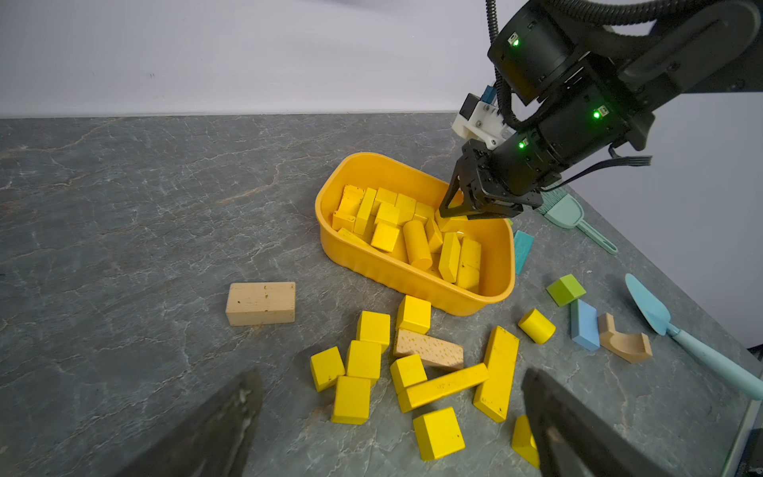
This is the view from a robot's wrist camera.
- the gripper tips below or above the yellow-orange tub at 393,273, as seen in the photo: below
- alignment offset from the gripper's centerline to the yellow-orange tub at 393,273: right 0.009 m, down 0.080 m
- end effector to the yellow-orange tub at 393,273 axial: 0.183 m
